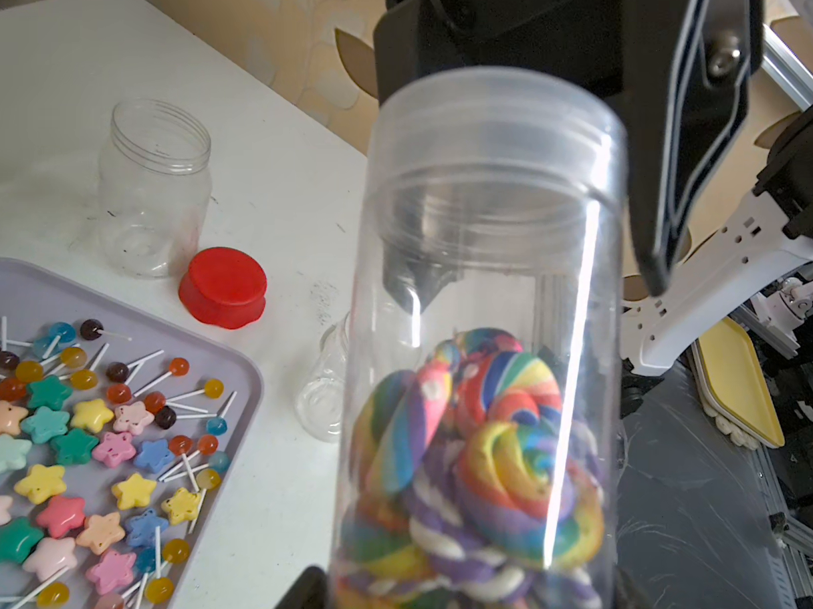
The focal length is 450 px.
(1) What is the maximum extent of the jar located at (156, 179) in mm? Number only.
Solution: 135
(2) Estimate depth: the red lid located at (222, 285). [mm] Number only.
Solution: 403
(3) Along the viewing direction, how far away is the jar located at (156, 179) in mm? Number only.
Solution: 327
